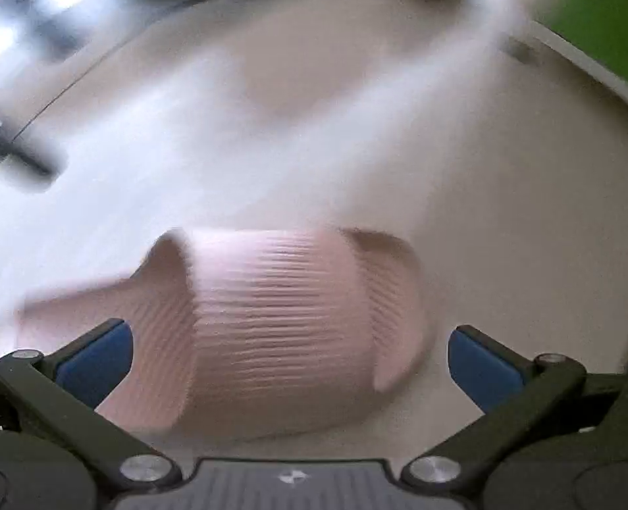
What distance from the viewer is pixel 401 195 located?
0.235m

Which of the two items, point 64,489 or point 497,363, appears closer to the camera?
point 64,489

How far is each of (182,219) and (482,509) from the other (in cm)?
20.0

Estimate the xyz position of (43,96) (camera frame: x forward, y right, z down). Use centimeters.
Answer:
(25.3, -17.2, -9.6)

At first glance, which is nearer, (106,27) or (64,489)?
(64,489)

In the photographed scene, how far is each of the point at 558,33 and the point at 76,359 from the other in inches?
13.70

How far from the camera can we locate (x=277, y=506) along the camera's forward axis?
0.164ft

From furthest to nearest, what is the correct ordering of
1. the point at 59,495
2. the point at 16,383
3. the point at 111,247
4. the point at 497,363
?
the point at 111,247
the point at 497,363
the point at 16,383
the point at 59,495

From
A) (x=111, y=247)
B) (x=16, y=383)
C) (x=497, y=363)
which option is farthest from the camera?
(x=111, y=247)

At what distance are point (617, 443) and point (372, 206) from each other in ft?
0.612

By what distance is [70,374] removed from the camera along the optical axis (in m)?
0.089

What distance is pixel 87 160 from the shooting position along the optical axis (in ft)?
0.770

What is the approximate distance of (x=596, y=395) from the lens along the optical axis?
75 mm

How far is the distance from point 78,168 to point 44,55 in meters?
0.114

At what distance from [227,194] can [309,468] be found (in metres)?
0.187

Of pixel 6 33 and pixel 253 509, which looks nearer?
pixel 253 509

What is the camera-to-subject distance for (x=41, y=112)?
0.816ft

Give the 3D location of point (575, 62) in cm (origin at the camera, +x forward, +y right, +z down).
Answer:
(27.6, 18.5, -12.9)

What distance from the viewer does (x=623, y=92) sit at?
0.261 metres

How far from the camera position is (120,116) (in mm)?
246

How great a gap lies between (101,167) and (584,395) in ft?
0.782

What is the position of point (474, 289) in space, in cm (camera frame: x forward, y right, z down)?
(21.9, 7.7, 1.8)

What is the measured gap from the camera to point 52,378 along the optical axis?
0.081m
